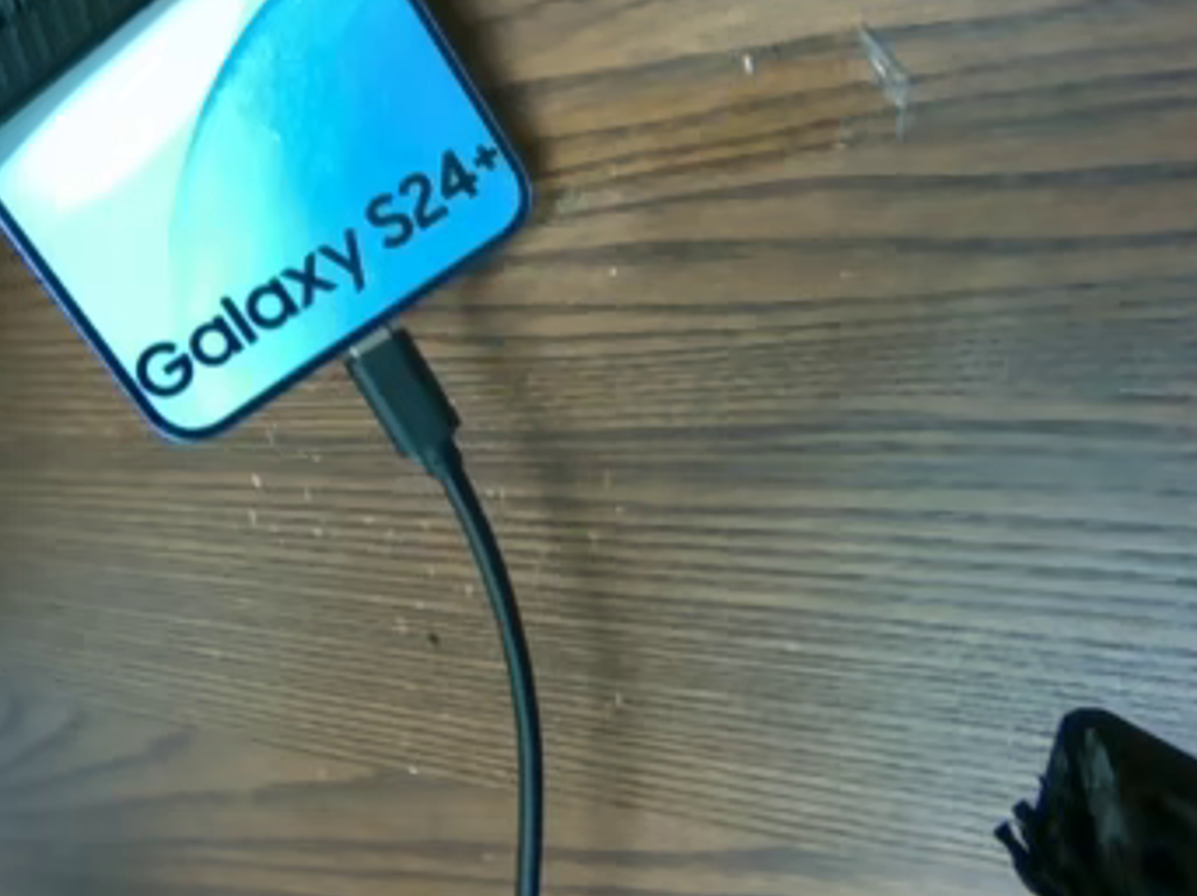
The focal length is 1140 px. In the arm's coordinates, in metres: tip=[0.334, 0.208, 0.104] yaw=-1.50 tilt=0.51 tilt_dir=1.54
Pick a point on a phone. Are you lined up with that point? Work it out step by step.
Phone: at (260, 176)
Where the gripper would land: (836, 340)
Offset right in the image ≈ -0.084 m
Offset up in the image ≈ 0.026 m
Image right, in the arm's axes = (cos(yaw), sin(yaw)) = (cos(-1.50), sin(-1.50)) = (0.071, -0.997)
Image up, in the arm's axes = (-sin(yaw), cos(yaw)) = (0.997, 0.071)
Move = offset right × image right + offset up × image up = -0.084 × (0.071, -0.997) + 0.026 × (0.997, 0.071) = (0.020, 0.086) m
Goal = tip + move = (0.334, 0.208) + (0.020, 0.086) = (0.354, 0.294) m
Distance to move = √(0.020² + 0.086²) = 0.088 m
Lined up (within 0.02 m)? 0.088 ≥ 0.02, so no
